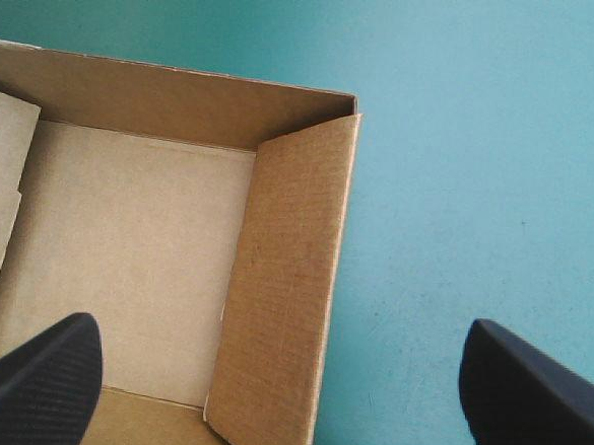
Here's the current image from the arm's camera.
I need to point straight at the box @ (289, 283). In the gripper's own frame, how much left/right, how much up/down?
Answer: 0.005 m right, 0.050 m down
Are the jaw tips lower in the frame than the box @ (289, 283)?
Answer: yep
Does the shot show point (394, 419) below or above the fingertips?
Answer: below
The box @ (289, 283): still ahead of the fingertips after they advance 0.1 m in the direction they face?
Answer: yep
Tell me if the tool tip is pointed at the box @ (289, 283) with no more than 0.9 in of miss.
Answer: nope
